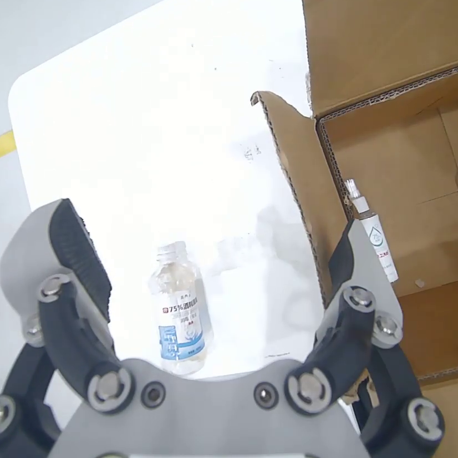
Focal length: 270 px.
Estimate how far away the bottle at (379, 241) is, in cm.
32.7
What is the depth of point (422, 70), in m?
0.186
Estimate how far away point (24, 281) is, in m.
0.077
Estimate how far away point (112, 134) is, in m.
0.435
